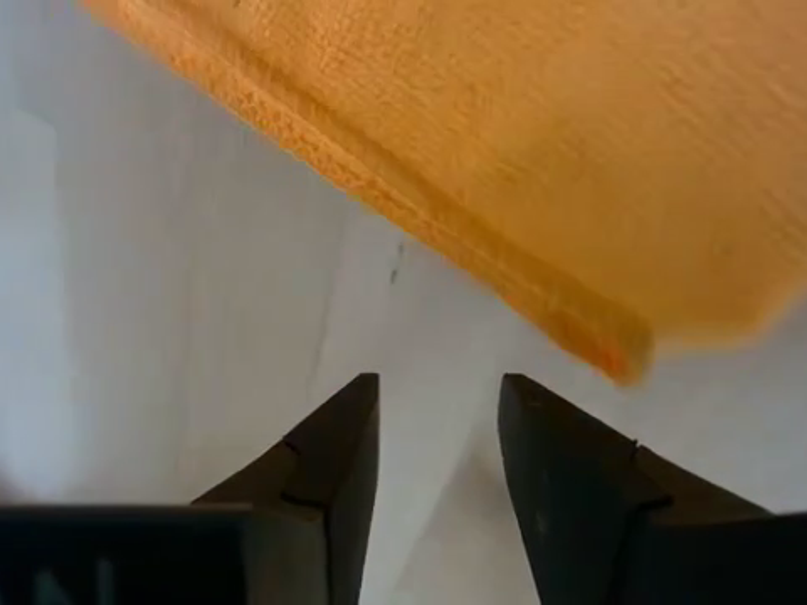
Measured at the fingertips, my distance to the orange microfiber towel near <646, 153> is 6.1 centimetres.
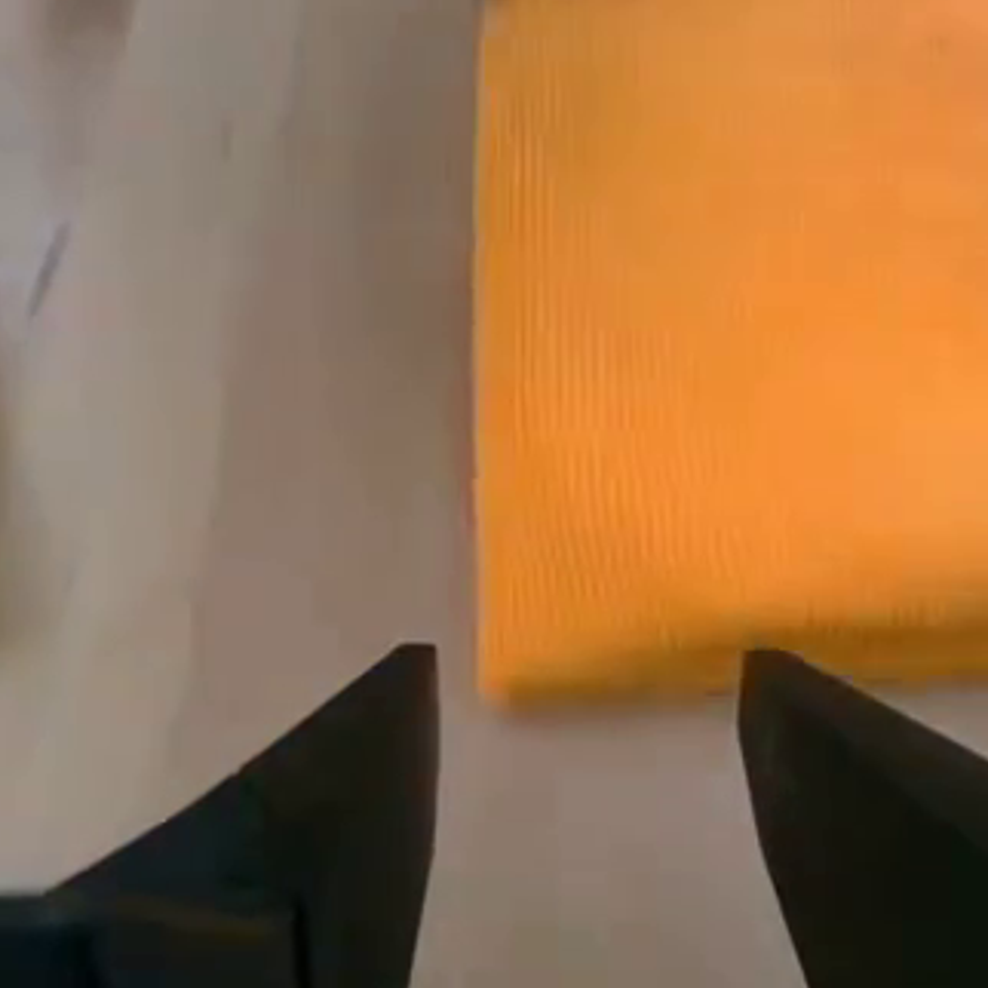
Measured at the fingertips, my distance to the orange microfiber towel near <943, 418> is 9.2 centimetres.
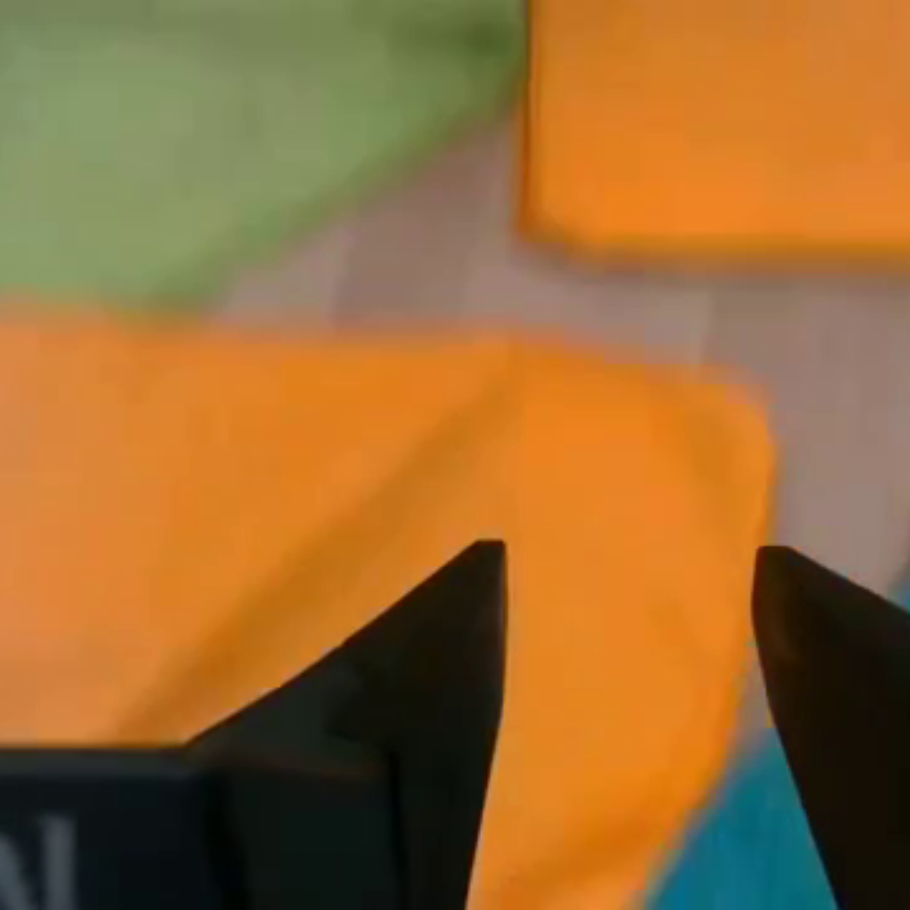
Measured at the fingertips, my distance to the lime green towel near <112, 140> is 30.3 centimetres.
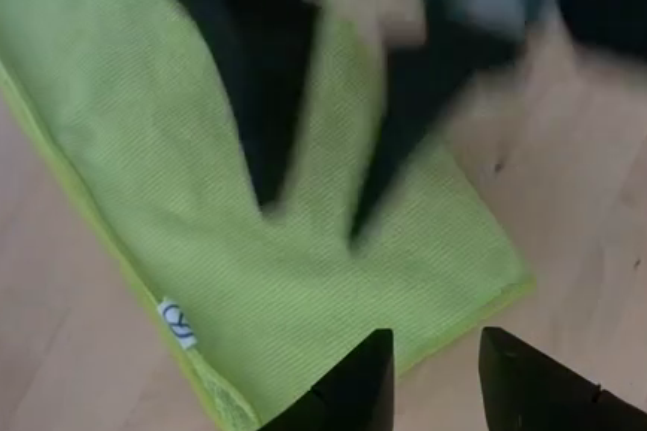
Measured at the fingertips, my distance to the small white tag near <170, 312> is 13.4 centimetres.
